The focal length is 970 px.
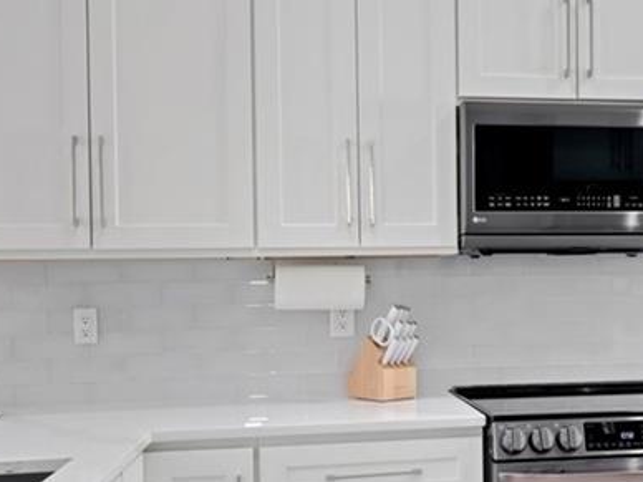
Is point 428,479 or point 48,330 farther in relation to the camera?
point 48,330

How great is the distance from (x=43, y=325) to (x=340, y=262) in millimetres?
967

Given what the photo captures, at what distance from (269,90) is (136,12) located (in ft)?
1.41

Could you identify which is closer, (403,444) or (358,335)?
(403,444)

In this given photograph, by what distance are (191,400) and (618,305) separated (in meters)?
1.52

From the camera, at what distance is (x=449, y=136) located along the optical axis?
3.00 meters

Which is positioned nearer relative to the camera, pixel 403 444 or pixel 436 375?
pixel 403 444

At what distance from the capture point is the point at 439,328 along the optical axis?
3340 mm

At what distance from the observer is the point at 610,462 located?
264 centimetres

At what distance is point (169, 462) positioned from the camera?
2.64 meters

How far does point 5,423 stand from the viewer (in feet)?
9.51

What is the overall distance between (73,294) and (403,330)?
1.07 meters

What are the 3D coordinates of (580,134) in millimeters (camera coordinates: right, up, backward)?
(806, 329, -2978)

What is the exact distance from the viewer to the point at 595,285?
3.39 meters

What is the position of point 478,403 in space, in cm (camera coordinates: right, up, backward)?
(49, -50, -296)

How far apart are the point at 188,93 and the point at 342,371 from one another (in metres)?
1.04

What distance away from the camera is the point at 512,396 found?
3127 millimetres

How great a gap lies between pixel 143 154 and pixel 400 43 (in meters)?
0.83

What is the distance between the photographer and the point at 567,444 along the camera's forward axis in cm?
263

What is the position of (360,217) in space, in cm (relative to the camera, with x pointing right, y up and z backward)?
(12, 7, -298)

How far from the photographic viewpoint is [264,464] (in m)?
2.65
